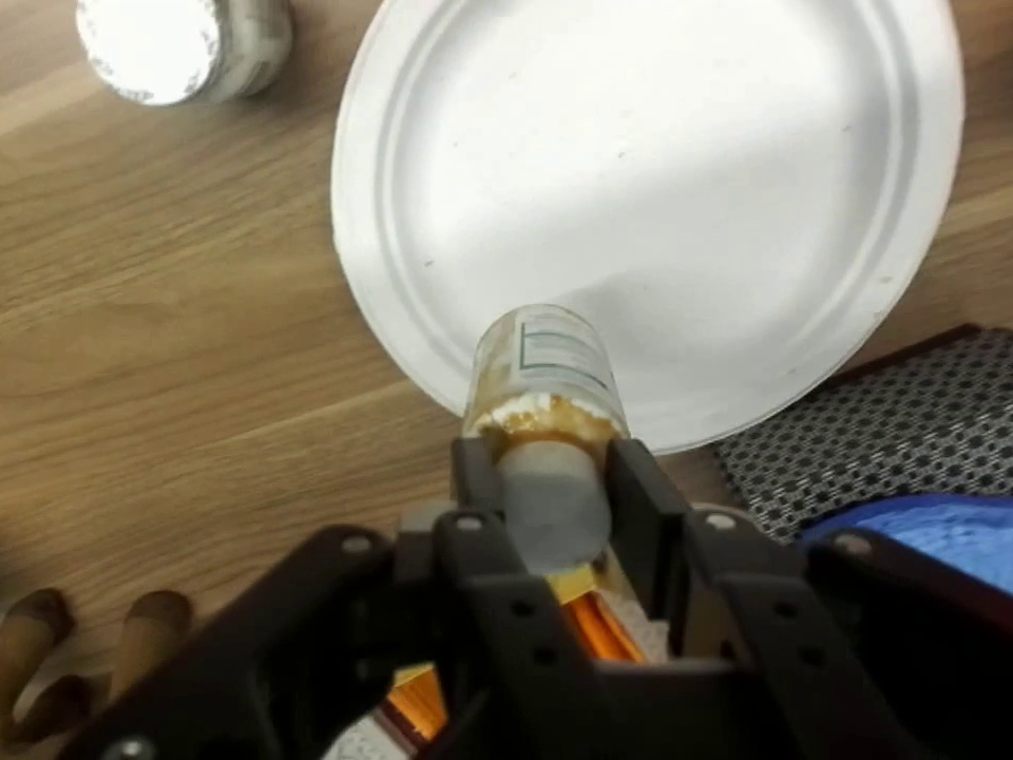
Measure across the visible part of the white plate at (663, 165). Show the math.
Actual span ≈ 21.7 cm
Opposite edges: (335, 226), (936, 226)
Span in pixels = 936 − 335 = 601 px
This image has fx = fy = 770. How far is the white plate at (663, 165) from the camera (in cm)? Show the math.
Depth = focal length × actual span / span in pixels = 770 × 21.7 / 601 = 27.8 cm
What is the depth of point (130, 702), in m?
0.088
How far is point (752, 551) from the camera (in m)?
0.120
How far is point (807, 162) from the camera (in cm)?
28.7
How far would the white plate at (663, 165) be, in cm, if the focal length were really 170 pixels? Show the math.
Depth = focal length × actual span / span in pixels = 170 × 21.7 / 601 = 6.1 cm
